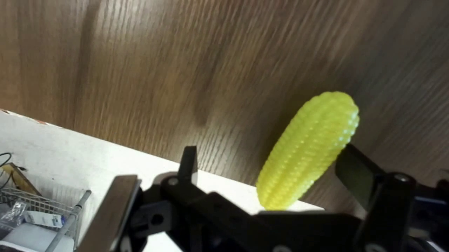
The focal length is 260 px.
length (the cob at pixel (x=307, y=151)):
9 centimetres
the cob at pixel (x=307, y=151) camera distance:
15 centimetres
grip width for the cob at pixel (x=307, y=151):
3 centimetres
